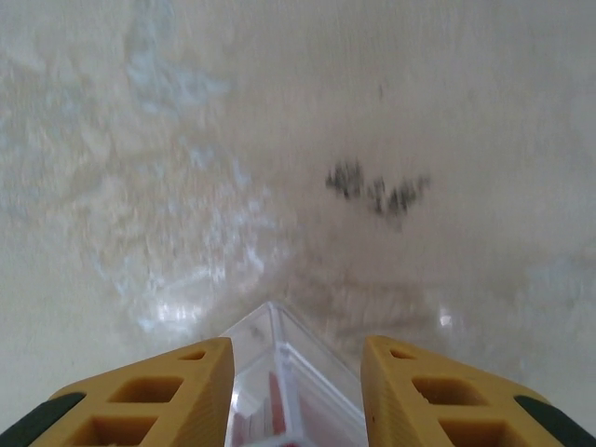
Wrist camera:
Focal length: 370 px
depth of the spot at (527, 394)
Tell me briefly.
It's 0.065 m away.
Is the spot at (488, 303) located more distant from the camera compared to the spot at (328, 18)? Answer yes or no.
yes
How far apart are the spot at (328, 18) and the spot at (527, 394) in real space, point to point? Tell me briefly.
About 0.098 m apart.
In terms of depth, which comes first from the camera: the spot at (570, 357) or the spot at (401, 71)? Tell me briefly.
Pretty sure it's the spot at (401, 71).
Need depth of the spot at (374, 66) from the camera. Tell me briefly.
The depth is 0.102 m.
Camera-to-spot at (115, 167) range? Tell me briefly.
Somewhere near 0.126 m.
